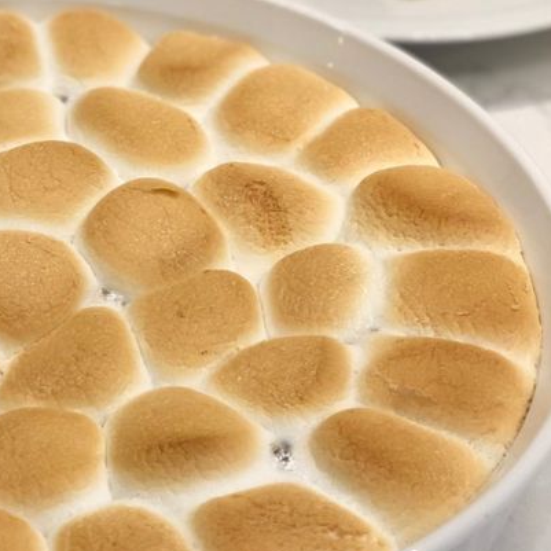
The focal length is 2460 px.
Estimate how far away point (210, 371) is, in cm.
68.3
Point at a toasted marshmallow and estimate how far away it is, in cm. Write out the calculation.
Location: (283, 540)
Edges: (195, 535), (390, 546)
Size in the image = sqrt((390 - 195)^2 + (546 - 535)^2) = 195 px
Actual size ≈ 5.1 cm
Distance = focal length * actual size / size in the image = 2460 * 5.1 / 195 = 64.3 cm
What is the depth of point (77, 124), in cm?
75.4
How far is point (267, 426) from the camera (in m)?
0.67
